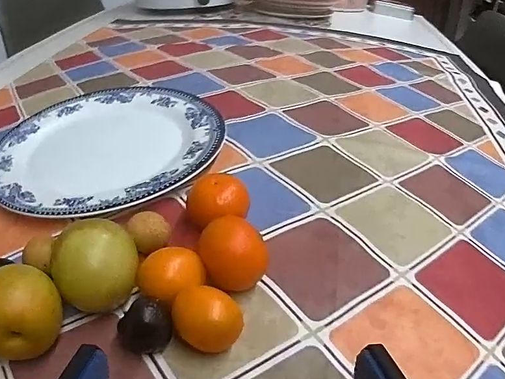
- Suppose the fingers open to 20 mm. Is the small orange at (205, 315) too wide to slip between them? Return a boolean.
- true
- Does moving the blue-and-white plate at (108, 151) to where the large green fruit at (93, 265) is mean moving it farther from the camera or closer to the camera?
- closer
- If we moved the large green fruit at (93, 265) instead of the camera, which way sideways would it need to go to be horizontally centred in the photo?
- right
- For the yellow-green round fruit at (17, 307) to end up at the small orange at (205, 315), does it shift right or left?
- right
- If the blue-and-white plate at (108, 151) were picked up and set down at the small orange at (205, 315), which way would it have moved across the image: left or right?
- right
